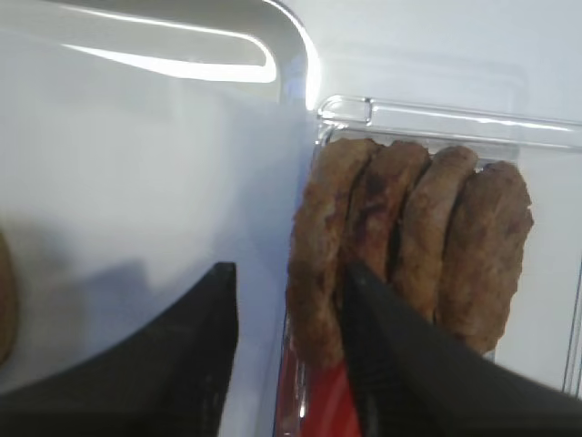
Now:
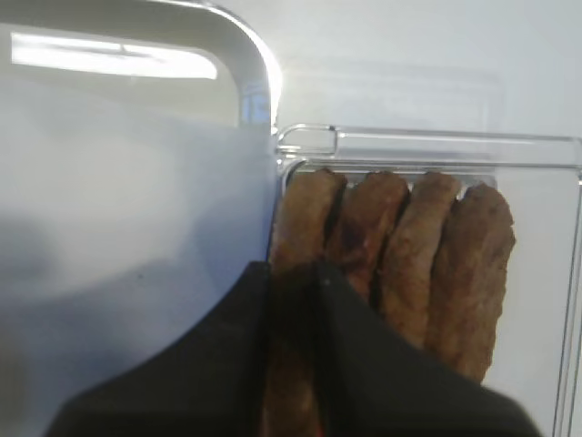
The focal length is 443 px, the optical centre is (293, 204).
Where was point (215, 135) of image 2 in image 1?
[260, 110]
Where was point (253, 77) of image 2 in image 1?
[294, 59]
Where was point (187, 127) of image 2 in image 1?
[236, 103]
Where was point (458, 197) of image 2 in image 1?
[478, 169]
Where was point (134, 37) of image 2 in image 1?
[194, 24]
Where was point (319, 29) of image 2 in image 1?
[354, 18]
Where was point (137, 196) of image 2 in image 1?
[192, 161]
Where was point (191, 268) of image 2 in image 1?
[236, 227]
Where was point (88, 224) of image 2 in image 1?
[151, 184]
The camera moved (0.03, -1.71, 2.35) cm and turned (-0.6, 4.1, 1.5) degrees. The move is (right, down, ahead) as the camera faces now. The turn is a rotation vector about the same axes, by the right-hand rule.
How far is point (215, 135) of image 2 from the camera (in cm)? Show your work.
In image 1: (260, 110)
Lens distortion: small
Without the rotation = (260, 110) rotated by (0.6, -4.1, -1.5) degrees = (225, 106)
Disparity in y = 106 - 135 = -29 px
Pixels from centre = 106 - 204 = -98 px
Depth = (focal length * move down - pixels from centre * move ahead) / disparity = (443 * (-1.71) - (-98) * 2.35) / (-29) = (-757.53 - (-230.3)) / (-29) = -527.23 / (-29) = 18.2 cm
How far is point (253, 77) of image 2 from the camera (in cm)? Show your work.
In image 1: (294, 59)
Lens distortion: small
Without the rotation = (294, 59) rotated by (0.6, -4.1, -1.5) degrees = (258, 54)
Disparity in y = 54 - 77 = -23 px
Pixels from centre = 54 - 204 = -150 px
Depth = (focal length * move down - pixels from centre * move ahead) / disparity = (443 * (-1.71) - (-150) * 2.35) / (-23) = (-757.53 - (-352.5)) / (-23) = -405.03 / (-23) = 17.6 cm
